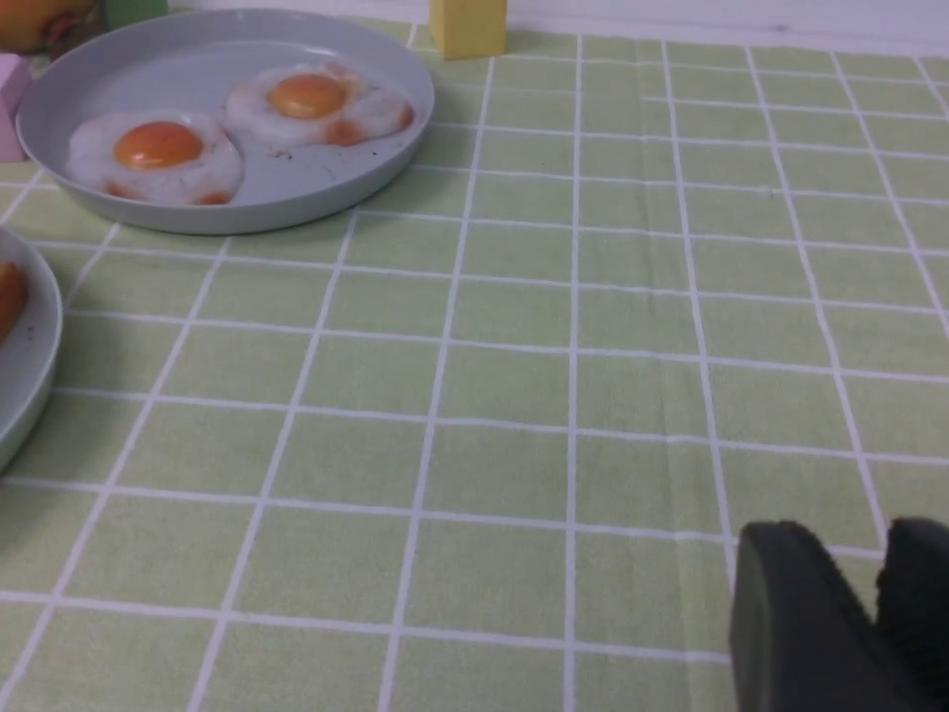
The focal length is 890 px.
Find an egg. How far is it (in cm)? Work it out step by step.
Location: (153, 156)
Opposite edges: (68, 147), (242, 165)
Apparent size = √((242 − 68)² + (165 − 147)²) = 175 px
Actual size ≈ 7.9 cm
Distance = focal length × actual size / apparent size = 890 × 7.9 / 175 = 40.2 cm
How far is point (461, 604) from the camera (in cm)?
25.4
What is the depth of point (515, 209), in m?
0.396
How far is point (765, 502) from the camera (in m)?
0.283
